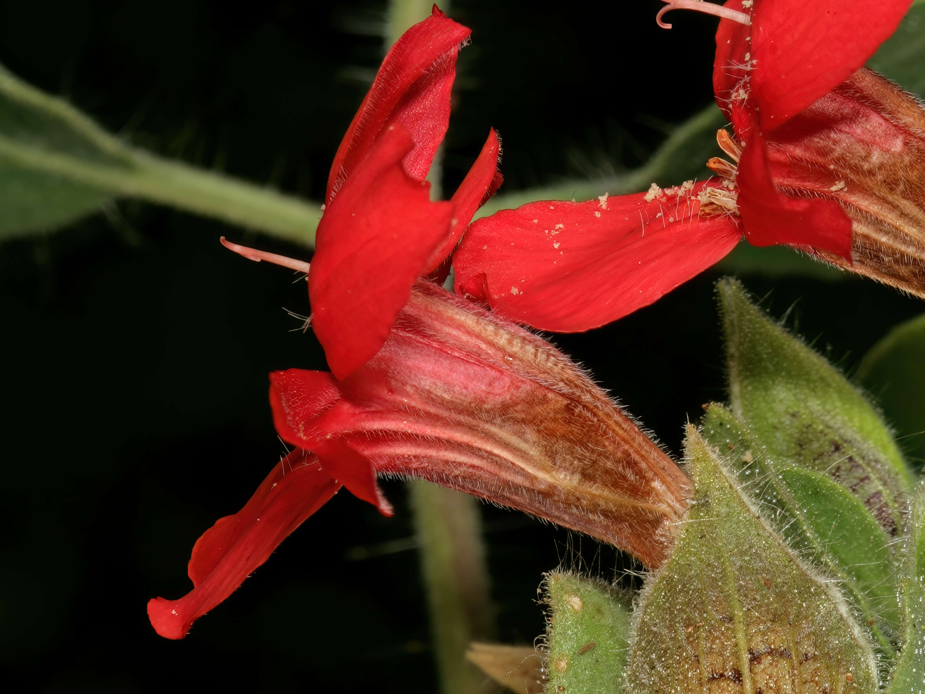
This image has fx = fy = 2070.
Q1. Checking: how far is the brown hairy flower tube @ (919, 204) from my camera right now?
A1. 4.1 in

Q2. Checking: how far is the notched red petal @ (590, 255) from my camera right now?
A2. 4.0 in

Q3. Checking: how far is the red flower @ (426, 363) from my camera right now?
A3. 3.9 in

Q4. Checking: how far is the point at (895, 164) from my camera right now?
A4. 4.1 in

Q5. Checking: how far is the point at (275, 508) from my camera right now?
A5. 3.8 in

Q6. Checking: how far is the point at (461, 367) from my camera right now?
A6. 4.0 in

